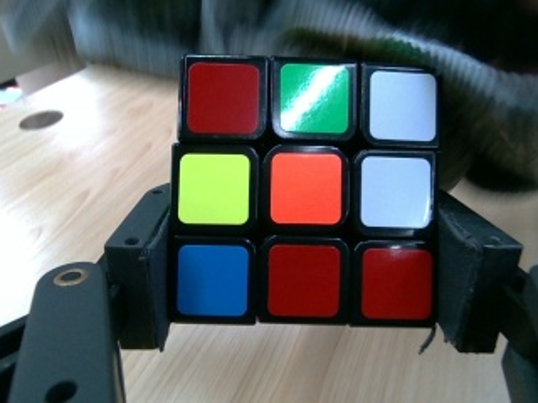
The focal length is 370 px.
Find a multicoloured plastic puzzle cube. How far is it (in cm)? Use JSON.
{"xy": [303, 247], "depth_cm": 8.4}
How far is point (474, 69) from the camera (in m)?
0.100
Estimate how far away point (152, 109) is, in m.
0.429
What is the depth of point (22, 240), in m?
0.268
